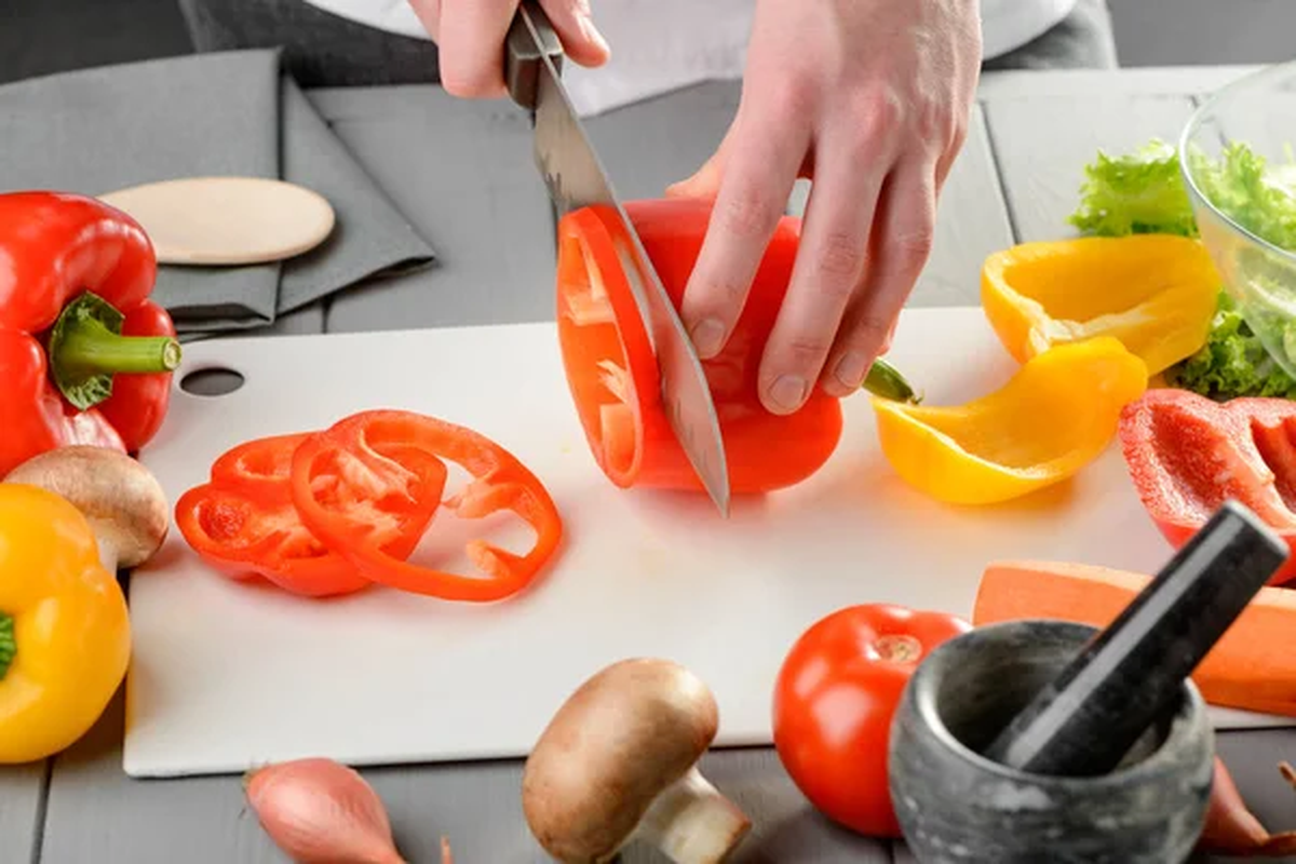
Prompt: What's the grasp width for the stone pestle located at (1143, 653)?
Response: 2.5 centimeters

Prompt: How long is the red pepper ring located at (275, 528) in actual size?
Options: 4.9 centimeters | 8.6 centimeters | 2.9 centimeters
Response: 8.6 centimeters

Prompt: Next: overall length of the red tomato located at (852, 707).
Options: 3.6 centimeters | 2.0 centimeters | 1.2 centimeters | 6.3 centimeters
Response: 6.3 centimeters

